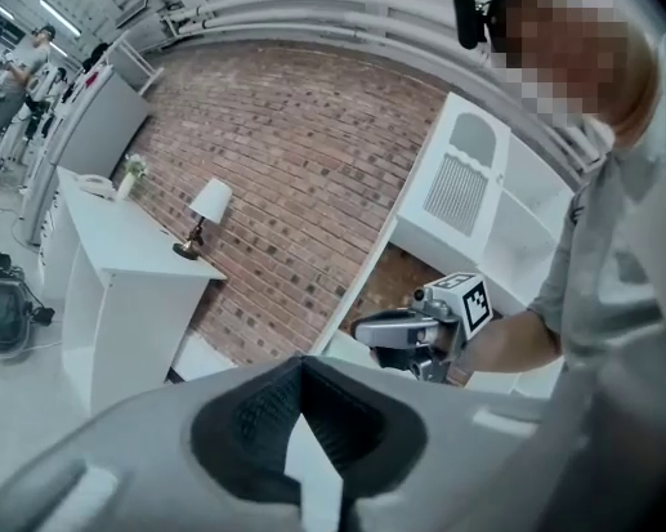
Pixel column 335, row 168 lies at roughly 91.8 cm from the camera.
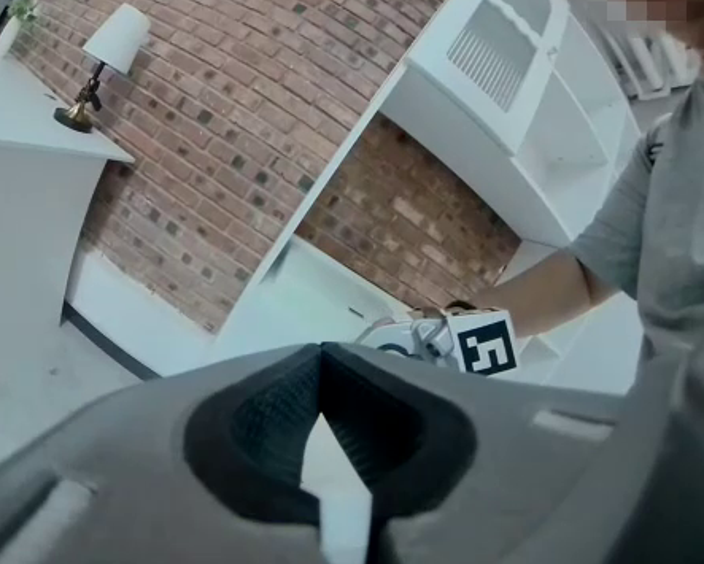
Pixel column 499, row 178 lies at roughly 53.4 cm from the camera.
